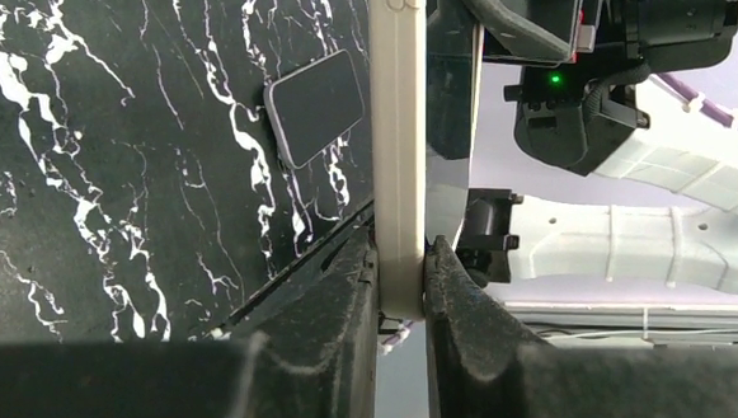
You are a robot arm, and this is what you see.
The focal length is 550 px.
<question>Camera-to-pixel (147, 113) range?
A. 21.9 inches
B. 36.5 inches
C. 13.2 inches</question>
<answer>C.</answer>
<question>Camera-to-pixel (355, 17) range?
A. 14.7 inches
B. 22.3 inches</question>
<answer>B.</answer>
<question>Camera-to-pixel (33, 13) range?
A. 6.2 inches
B. 10.9 inches</question>
<answer>B.</answer>
